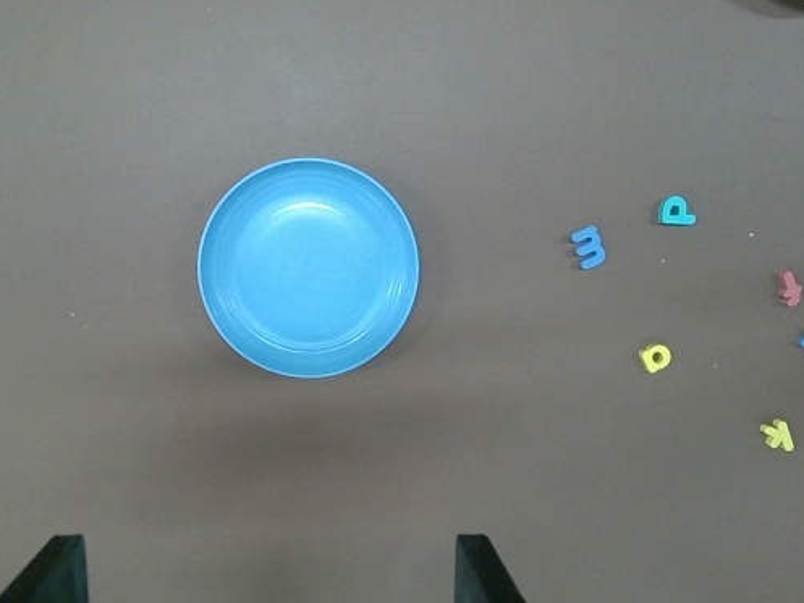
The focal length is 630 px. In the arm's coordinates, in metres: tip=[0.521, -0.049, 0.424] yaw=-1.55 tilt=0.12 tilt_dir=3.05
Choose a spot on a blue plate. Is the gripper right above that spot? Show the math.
Blue plate: pixel (309, 253)
Going straight down, the gripper lands at: (307, 284)
Error right in the image ≈ 0.003 m
Error up in the image ≈ 0.028 m
Image right, in the arm's axes = (cos(yaw), sin(yaw)) = (cos(-1.55), sin(-1.55)) = (0.021, -1.000)
Image up, in the arm's axes = (-sin(yaw), cos(yaw)) = (1.000, 0.021)
Move = error right · image right + error up · image up = 0.003 · (0.021, -1.000) + 0.028 · (1.000, 0.021) = (0.028, -0.002) m
Goal = tip + move = (0.521, -0.049) + (0.028, -0.002) = (0.549, -0.051) m
Distance to move = √(0.028² + (-0.002)²) = 0.028 m
Lined up (within 0.02 m)? 0.028 ≥ 0.02, so no
